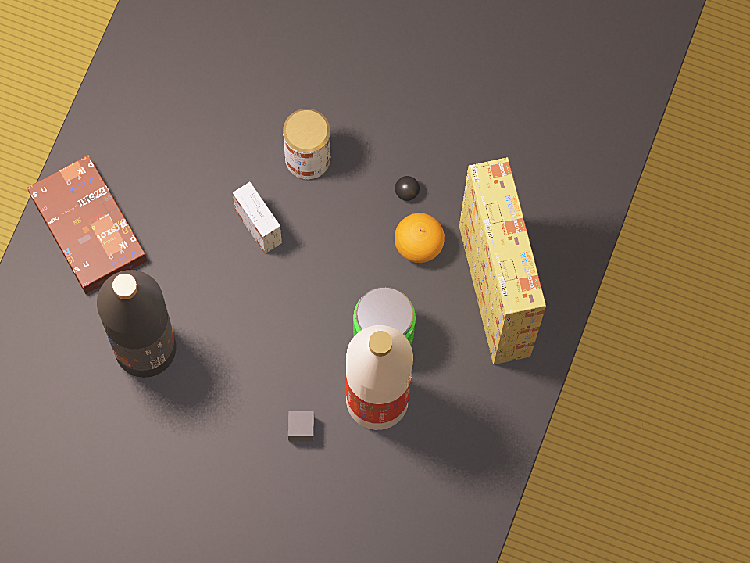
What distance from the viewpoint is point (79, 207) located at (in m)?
3.20

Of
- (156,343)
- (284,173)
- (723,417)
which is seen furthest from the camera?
(723,417)

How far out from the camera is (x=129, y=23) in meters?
3.32

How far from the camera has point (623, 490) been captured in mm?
4002

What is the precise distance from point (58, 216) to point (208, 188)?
0.22 metres

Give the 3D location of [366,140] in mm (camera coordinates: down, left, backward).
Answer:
(-206, 12, -3275)

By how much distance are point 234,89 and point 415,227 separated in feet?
1.17

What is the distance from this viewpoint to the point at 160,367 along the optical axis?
10.316 ft

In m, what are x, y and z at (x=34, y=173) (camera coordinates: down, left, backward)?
(-0.199, 0.630, -4.159)

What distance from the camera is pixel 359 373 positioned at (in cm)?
292.0

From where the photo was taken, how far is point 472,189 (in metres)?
3.00

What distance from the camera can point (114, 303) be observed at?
2.91 metres

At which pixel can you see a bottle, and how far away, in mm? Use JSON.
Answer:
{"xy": [137, 323], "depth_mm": 2934}

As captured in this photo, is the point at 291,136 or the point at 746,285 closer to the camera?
the point at 291,136

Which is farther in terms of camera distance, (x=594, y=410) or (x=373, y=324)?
(x=594, y=410)

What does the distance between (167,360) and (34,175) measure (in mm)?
1112

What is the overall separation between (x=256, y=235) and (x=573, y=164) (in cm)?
47.5

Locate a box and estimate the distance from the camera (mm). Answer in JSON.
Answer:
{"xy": [87, 224], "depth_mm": 3194}

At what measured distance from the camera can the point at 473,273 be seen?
319.1cm
